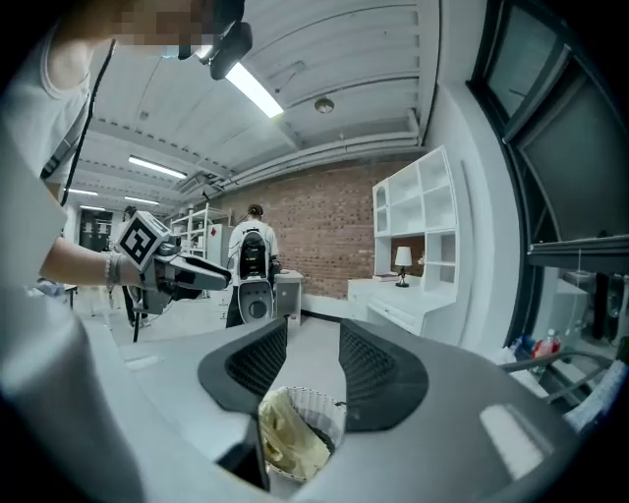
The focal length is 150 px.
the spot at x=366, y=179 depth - 1.997 metres.
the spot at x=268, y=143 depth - 2.224 metres.
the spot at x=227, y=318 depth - 1.441 metres.
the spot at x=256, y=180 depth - 2.749 metres.
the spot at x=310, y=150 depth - 1.953 metres.
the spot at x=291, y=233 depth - 2.490 metres.
